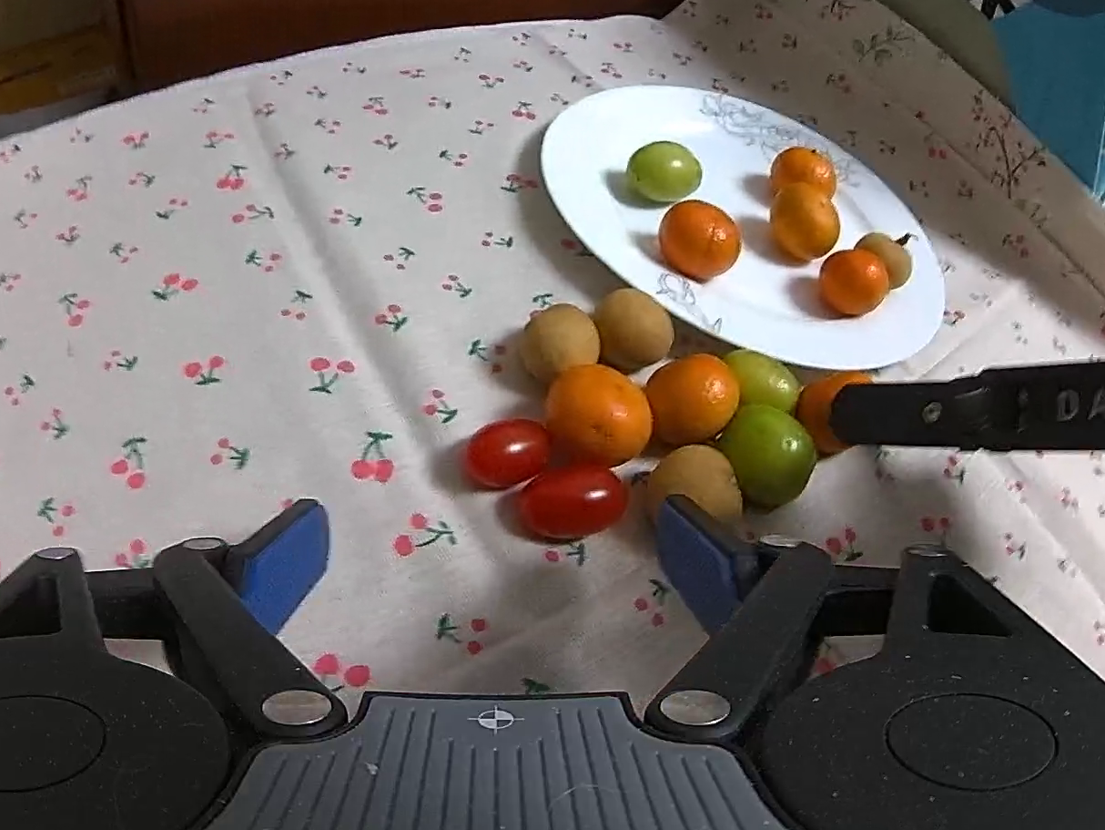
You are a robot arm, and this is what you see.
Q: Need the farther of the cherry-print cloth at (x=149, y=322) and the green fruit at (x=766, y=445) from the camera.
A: the cherry-print cloth
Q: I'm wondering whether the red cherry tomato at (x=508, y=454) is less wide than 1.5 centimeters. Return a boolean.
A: false
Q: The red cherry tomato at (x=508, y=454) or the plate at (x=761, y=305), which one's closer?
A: the red cherry tomato
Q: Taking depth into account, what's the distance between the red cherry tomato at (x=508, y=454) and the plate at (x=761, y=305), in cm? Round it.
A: 13 centimeters
